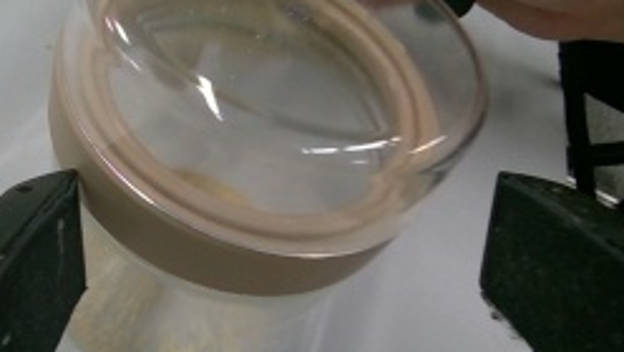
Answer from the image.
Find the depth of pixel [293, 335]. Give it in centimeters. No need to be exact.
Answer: Pixel [293, 335] sits 19 cm from the camera.
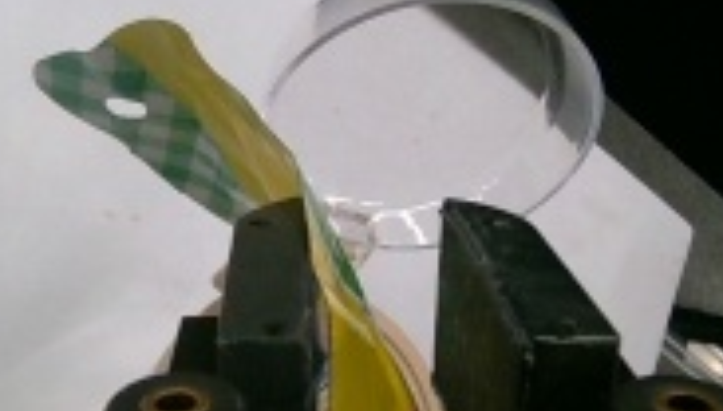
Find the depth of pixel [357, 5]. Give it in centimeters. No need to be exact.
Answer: Pixel [357, 5] sits 18 cm from the camera.
